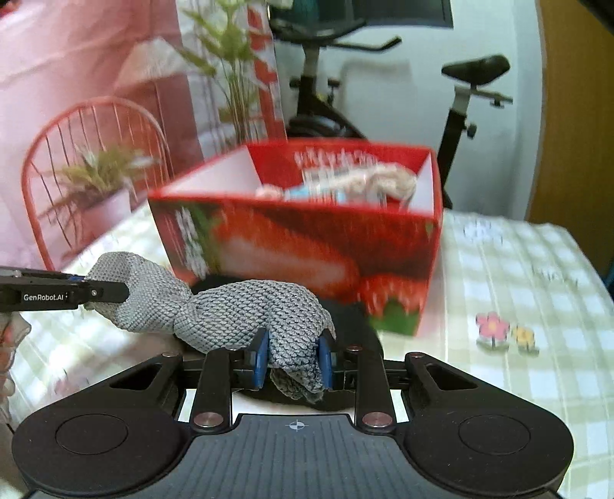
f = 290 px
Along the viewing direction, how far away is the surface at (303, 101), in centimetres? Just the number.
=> 101.1
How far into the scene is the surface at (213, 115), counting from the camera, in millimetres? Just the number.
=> 754
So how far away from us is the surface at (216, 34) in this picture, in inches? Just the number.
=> 24.8
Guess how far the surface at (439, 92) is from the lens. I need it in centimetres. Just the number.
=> 91.3
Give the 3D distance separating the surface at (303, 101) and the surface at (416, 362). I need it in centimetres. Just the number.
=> 116.4
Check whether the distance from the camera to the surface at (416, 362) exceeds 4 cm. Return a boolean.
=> True
